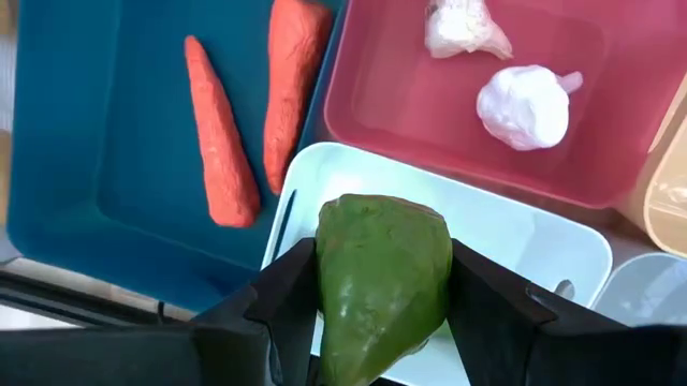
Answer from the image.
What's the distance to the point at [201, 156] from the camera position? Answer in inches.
11.2
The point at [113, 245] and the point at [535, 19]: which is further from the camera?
point at [113, 245]
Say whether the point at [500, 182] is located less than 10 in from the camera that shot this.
yes
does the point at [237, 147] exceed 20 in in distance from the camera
no
